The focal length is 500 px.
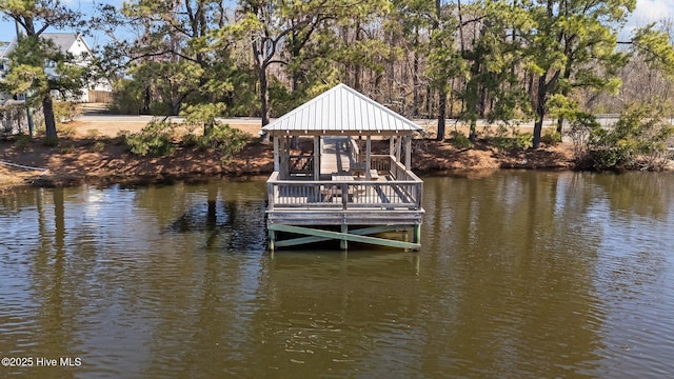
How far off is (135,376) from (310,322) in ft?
11.3

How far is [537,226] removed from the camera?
693 inches

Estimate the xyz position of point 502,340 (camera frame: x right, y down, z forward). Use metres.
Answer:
(3.19, 2.90, 9.63)

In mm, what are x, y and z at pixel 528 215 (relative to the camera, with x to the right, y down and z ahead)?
(7336, 990, 19234)

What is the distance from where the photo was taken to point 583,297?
38.2 ft

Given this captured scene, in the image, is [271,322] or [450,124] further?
[450,124]

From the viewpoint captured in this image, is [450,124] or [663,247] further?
[450,124]

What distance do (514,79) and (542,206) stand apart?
11822 mm

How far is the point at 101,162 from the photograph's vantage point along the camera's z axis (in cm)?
2891

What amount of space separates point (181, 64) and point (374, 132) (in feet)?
50.0

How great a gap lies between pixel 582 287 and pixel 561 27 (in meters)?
22.2

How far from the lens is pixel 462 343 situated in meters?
9.53

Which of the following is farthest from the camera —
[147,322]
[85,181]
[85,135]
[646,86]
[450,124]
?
[646,86]

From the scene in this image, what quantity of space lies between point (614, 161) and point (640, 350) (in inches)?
956

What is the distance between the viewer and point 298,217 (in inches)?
561

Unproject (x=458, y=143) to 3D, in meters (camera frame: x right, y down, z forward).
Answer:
(7.50, -2.83, 30.91)

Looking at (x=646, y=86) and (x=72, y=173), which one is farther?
(x=646, y=86)

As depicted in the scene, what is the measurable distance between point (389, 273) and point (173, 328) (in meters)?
5.61

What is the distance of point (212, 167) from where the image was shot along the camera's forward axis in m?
29.3

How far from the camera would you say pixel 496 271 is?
1320cm

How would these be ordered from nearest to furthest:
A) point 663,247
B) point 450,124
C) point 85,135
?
point 663,247 → point 85,135 → point 450,124

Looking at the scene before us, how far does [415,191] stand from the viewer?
1429 centimetres

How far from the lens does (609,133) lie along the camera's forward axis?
3097cm
